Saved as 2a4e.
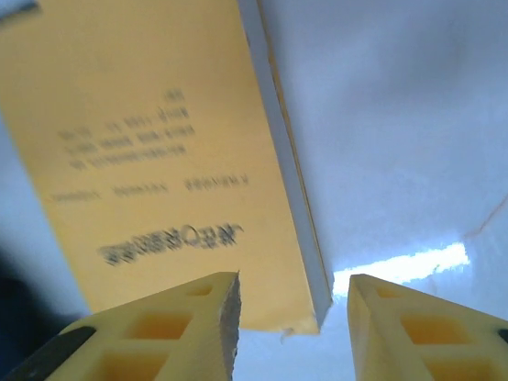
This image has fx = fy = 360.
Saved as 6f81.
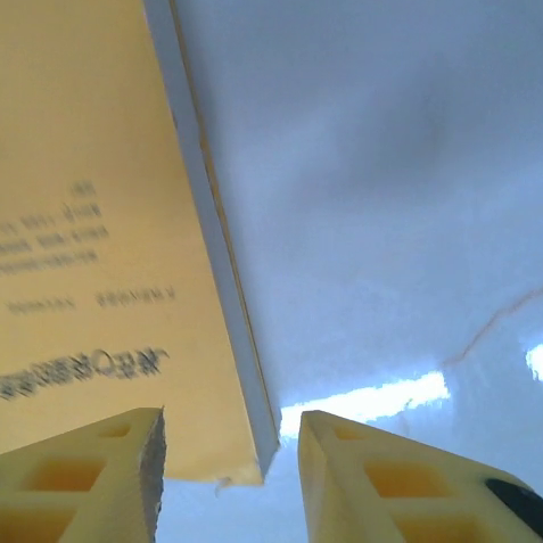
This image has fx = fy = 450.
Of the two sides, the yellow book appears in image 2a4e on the left.
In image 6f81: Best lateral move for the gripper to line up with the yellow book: left.
